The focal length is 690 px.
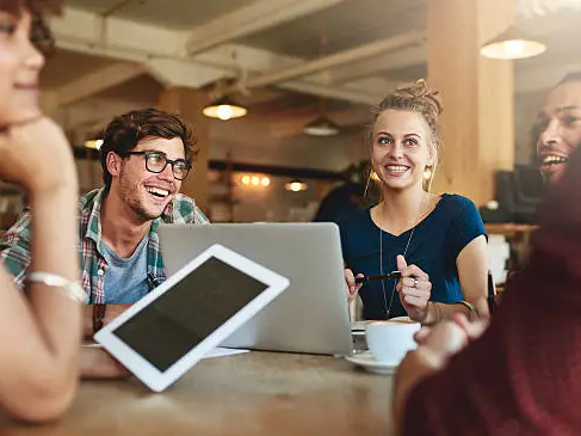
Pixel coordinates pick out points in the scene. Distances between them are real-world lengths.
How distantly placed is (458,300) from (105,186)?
4.29 feet

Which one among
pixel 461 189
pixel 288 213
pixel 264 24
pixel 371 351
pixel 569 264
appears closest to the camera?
pixel 569 264

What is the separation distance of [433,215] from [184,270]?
1.32 meters

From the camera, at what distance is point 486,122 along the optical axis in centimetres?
510

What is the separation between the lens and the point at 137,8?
23.7 feet

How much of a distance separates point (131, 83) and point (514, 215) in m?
6.53

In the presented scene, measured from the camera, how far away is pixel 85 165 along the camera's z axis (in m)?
11.8

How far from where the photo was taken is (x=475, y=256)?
233 cm

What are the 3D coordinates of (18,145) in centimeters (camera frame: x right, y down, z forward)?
(-41, -11, 106)

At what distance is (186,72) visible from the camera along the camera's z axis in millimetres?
8433

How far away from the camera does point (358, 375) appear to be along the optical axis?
1340 mm

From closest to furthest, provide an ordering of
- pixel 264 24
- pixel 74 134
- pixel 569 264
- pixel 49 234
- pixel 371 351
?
pixel 569 264 < pixel 49 234 < pixel 371 351 < pixel 264 24 < pixel 74 134

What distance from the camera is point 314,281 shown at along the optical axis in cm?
148

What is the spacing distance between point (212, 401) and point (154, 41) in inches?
291

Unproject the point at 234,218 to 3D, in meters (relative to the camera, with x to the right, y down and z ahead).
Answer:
(-1.02, 0.00, 12.59)

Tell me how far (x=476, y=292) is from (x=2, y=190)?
9470mm

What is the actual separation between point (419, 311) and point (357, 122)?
35.0ft

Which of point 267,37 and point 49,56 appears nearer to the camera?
point 49,56

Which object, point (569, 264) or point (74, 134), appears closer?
point (569, 264)

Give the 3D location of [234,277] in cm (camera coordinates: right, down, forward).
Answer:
(-11, 11, 131)

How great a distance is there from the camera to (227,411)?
1089 mm

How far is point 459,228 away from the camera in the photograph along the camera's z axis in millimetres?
2391
